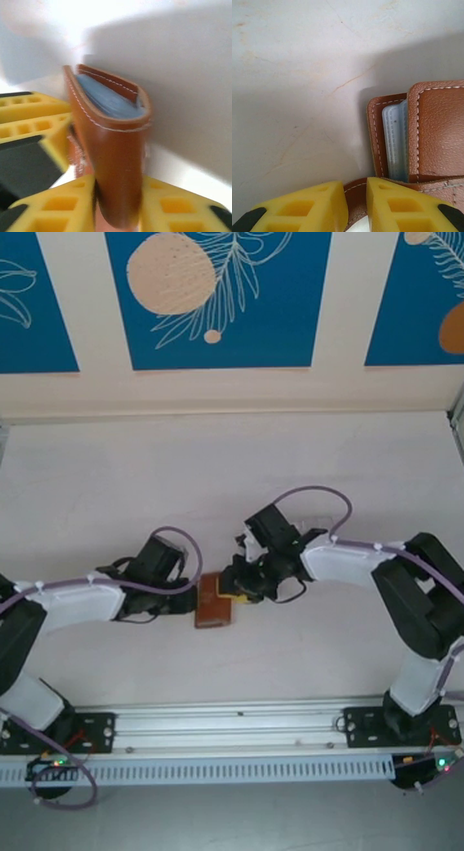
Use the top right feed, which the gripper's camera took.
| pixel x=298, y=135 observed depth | 3.1 inches |
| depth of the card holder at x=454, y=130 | 3.2 inches |
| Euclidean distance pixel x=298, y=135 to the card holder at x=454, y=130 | 2.6 inches |
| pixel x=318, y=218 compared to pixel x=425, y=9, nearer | pixel x=318, y=218 |
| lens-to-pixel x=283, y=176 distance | 3.1 inches |
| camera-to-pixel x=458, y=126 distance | 3.2 inches |
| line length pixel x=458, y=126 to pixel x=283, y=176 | 3.0 inches |
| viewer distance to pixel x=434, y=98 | 3.0 inches |
